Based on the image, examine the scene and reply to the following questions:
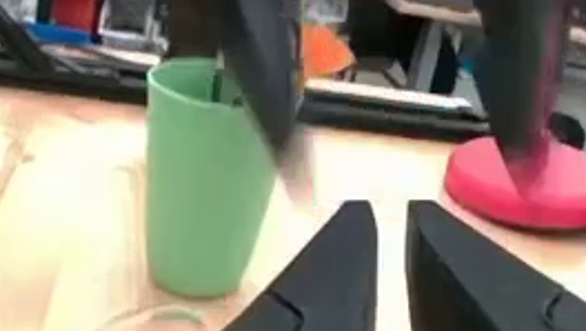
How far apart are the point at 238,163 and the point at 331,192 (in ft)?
0.723

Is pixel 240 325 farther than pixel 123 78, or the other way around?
pixel 123 78

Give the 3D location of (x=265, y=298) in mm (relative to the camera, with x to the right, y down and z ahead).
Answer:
(-3, 13, 74)

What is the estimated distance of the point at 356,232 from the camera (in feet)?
0.304

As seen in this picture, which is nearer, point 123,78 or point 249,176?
point 249,176

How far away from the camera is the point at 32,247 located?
0.438 meters

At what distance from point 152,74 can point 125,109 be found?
296mm

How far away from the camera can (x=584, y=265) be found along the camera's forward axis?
0.553 meters

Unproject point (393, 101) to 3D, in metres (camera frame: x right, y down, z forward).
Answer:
(0.113, -0.072, 0.799)

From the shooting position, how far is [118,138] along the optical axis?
0.613m

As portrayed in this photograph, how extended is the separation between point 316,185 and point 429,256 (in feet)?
1.672

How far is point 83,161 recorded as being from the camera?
56.0 centimetres

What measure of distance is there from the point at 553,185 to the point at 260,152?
1.057 ft

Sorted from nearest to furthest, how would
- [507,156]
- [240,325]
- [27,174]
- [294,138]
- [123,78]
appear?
[240,325] → [294,138] → [507,156] → [27,174] → [123,78]

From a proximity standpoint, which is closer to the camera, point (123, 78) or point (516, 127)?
point (516, 127)

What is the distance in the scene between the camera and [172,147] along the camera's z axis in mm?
383

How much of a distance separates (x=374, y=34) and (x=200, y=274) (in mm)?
2184

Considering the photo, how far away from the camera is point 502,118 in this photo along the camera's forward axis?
233 millimetres

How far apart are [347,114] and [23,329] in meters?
0.431

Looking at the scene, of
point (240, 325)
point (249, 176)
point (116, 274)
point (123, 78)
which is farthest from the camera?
point (123, 78)

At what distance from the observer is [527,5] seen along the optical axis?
22.9cm

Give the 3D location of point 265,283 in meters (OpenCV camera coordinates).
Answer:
(-0.017, 0.072, 0.452)

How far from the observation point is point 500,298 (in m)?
0.073
